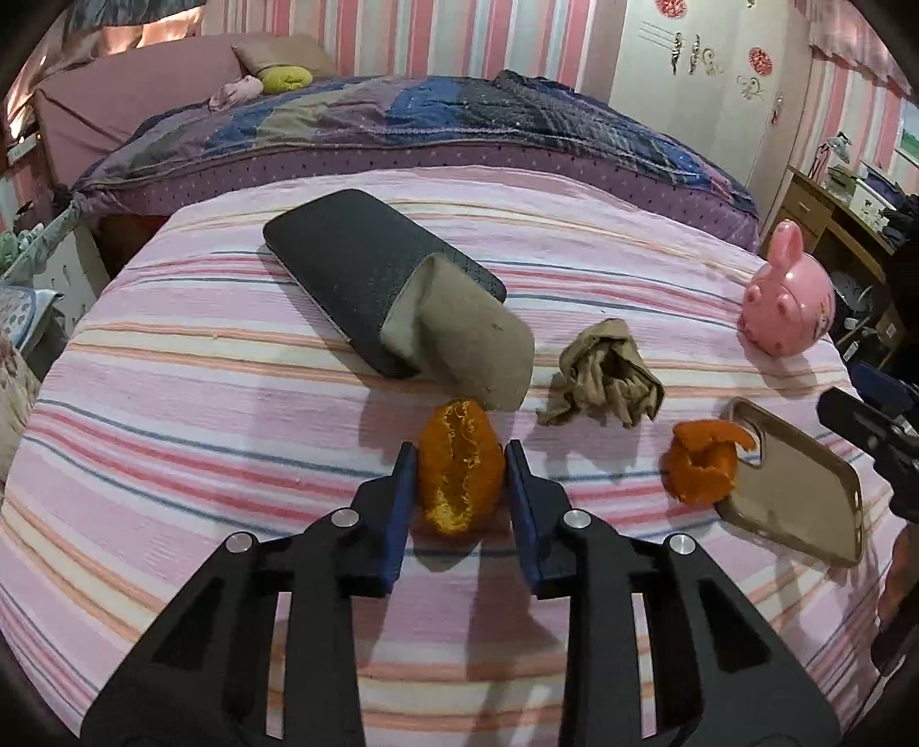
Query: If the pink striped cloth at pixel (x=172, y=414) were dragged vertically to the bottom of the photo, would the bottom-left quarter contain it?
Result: yes
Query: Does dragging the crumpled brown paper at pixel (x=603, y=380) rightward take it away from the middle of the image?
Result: yes
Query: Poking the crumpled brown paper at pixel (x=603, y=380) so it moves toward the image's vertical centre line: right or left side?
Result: right
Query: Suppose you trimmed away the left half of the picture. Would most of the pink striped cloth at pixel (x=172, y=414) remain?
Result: no
